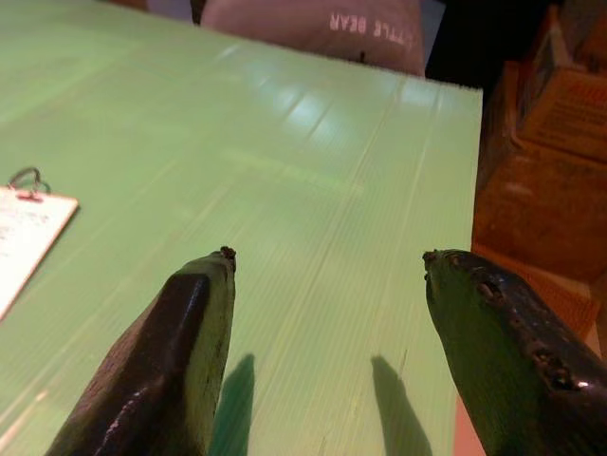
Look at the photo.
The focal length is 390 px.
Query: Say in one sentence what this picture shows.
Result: Two dark gripper fingers reach over a mostly empty green planked surface, with a clipboard-like item, a printed sack and brown boxes around the edges.
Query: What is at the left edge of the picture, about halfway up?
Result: A white sheet, apparently on a clipboard
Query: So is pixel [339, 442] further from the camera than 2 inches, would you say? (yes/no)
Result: Yes.
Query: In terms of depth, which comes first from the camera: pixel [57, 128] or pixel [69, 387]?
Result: pixel [69, 387]
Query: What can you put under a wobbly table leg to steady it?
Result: A folded piece of cardboard
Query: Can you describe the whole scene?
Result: A shiny green surface made of planks fills most of the view, and two dark gripper fingers cast shadows on it. A white sheet with a metal clip or ring lies at the left, and a plump sack with lettering sits at the far edge. Brown boxes or crates are stacked at the right, next to a dark area.
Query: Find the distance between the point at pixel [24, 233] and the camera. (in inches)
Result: 7.8
